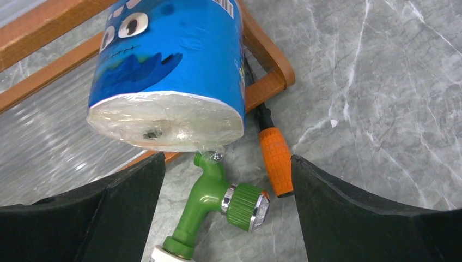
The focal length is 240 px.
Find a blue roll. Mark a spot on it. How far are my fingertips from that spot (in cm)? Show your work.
Where the fingertips would meet: pixel (226, 159), depth ~ 14.9 cm
Blue roll: pixel (167, 105), depth ~ 13.1 cm
Ahead = object depth - fingertip depth = 13.1 - 14.9 = -1.8 cm
Right of the fingertips ~ -3.2 cm
Down from the fingertips ~ -3.2 cm
Straight-line distance = sqrt(ahead**2 + right**2 + down**2) = sqrt((-1.8)**2 + (-3.2)**2 + (-3.2)**2) = 4.9 cm
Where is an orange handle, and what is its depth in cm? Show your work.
Pixel: (274, 148)
Edge pixels: (270, 127), (287, 195)
Size in the image = sqrt((287 - 270)**2 + (195 - 127)**2) = 70 px
True size ~ 6.3 cm
Depth = focal length * true size / size in the image = 240 * 6.3 / 70 = 21.6 cm
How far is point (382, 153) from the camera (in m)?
0.225
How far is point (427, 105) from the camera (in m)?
0.232
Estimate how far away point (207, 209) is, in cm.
21.0
